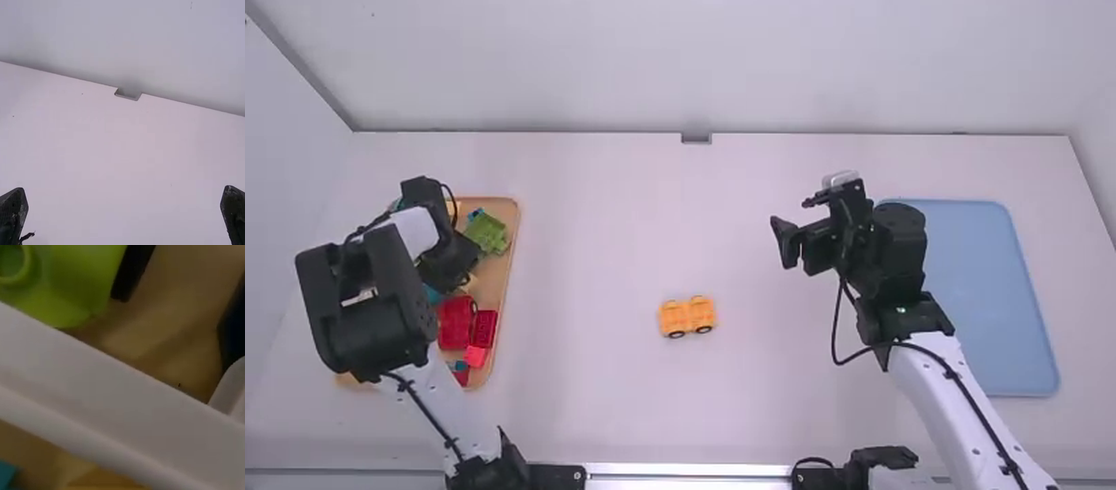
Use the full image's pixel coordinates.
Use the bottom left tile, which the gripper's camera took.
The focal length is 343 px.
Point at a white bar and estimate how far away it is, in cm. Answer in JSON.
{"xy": [93, 402], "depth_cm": 5.3}
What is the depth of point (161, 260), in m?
0.09
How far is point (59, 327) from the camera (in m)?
0.07
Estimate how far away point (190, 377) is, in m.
0.09
